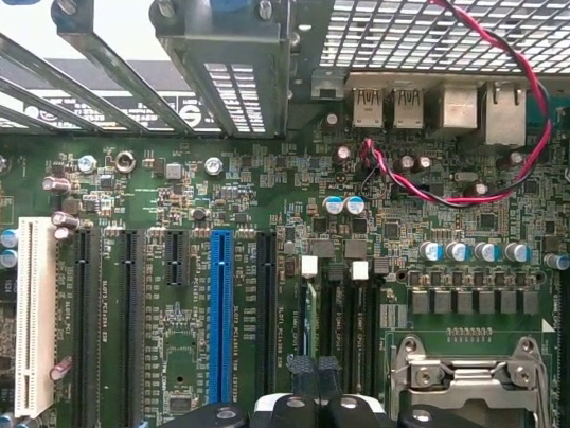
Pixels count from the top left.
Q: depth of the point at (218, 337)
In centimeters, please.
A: 18.8
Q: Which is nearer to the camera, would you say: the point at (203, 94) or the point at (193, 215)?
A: point at (203, 94)
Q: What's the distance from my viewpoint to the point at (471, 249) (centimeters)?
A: 19.6
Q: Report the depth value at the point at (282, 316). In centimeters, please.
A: 19.5
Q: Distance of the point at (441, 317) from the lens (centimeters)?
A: 19.6
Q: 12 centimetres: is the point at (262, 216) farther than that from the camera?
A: yes
